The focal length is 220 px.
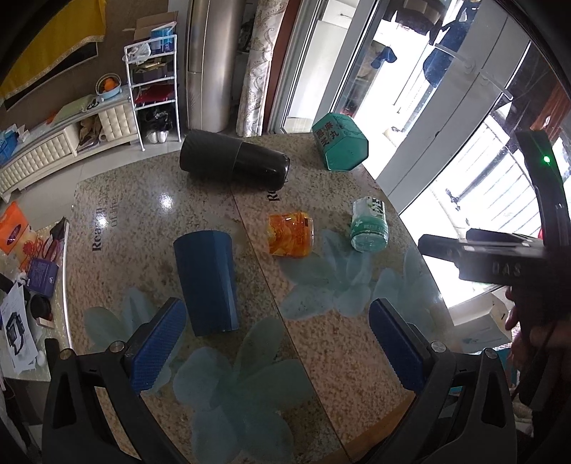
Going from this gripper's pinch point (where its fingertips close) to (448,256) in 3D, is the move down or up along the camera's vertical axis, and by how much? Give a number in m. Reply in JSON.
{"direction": "up", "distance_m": 0.021}

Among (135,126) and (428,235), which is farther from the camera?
(135,126)

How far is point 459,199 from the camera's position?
1.672 metres

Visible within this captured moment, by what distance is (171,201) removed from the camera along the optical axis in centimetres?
33.7

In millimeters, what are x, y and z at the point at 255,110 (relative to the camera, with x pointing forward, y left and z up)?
(1377, 182, 912)

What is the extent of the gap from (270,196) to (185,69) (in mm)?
1415

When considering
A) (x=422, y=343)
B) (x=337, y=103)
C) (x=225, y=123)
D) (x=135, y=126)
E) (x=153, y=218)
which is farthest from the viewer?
(x=225, y=123)

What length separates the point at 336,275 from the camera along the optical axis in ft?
1.103

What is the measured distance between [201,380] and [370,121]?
235.1 cm

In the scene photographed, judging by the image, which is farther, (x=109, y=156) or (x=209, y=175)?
(x=109, y=156)

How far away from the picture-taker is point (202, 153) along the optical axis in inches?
12.30

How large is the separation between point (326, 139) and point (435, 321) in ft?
1.406

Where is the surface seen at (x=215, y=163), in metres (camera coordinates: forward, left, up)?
(0.322, 0.104, 0.116)

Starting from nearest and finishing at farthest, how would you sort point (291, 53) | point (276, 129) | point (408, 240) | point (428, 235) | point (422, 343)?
1. point (422, 343)
2. point (428, 235)
3. point (408, 240)
4. point (291, 53)
5. point (276, 129)

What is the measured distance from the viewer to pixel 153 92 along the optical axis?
1138 millimetres

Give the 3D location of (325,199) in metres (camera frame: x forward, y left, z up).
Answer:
(0.408, -0.085, 0.072)

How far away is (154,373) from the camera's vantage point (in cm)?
6.9

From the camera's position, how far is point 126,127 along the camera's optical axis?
1196mm

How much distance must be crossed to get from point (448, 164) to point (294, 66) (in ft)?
4.066

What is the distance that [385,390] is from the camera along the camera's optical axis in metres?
0.254

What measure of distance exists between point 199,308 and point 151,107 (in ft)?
5.531

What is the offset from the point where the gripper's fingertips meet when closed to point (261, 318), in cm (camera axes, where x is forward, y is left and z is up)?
(15.1, 2.6, -7.5)

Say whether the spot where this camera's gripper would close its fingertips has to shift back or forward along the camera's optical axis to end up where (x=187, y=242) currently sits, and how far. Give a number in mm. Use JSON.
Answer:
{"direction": "forward", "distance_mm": 104}

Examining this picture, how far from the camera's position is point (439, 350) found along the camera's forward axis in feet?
0.200

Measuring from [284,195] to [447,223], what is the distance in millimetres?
2008

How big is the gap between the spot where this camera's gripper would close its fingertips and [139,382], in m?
0.094

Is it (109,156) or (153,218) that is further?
(109,156)
